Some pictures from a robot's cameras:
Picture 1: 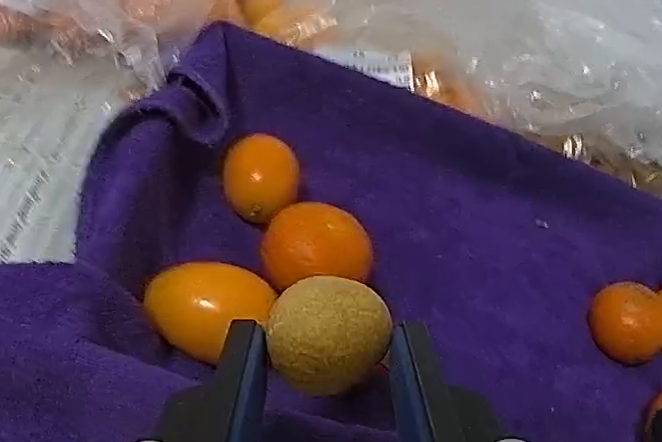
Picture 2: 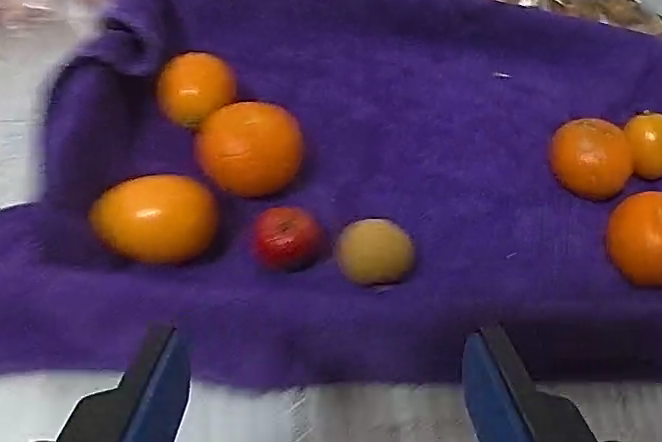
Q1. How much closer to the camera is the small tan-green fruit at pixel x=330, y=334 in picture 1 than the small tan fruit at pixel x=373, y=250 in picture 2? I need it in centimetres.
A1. 10.3 centimeters

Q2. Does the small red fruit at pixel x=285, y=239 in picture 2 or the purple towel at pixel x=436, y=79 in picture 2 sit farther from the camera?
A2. The purple towel

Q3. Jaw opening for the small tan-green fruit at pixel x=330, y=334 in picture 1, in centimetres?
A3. 2.5 centimeters

